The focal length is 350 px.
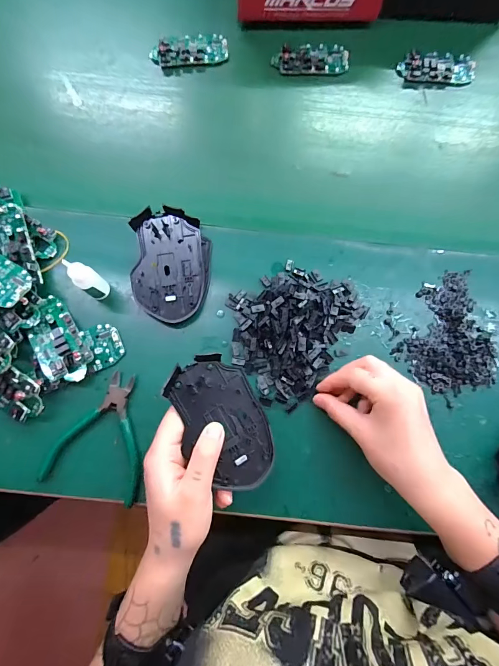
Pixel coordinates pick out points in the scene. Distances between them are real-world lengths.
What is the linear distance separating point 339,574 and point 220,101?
0.548 m

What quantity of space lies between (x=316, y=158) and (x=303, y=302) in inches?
7.71

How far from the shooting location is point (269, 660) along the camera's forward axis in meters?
0.206

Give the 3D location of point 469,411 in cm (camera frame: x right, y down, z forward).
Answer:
(22.9, 8.2, 36.0)

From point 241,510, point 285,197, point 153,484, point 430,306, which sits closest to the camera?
point 153,484

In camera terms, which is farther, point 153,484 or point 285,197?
point 285,197

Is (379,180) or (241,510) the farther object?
(379,180)

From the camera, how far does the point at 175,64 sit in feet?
1.452

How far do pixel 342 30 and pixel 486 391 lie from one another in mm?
499

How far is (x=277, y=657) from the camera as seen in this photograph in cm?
20.8

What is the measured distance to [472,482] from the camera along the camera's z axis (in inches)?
13.95

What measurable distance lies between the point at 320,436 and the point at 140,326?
0.217m

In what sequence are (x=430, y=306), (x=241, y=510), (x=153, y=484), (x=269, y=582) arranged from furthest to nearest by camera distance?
(x=430, y=306) → (x=241, y=510) → (x=269, y=582) → (x=153, y=484)

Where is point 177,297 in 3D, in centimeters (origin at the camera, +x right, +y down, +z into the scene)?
(-7.6, -3.7, 36.1)

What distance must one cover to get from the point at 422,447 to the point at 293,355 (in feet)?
0.456

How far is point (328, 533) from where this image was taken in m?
0.385

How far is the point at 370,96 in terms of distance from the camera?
445 millimetres

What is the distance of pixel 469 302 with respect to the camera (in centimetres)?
38.1

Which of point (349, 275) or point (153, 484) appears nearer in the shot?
point (153, 484)

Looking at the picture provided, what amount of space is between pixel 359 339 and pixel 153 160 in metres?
0.326

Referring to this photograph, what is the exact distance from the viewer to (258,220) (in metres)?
0.410

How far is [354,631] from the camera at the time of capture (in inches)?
8.74

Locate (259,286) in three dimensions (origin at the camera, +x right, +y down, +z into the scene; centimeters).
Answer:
(1.1, -5.1, 38.0)
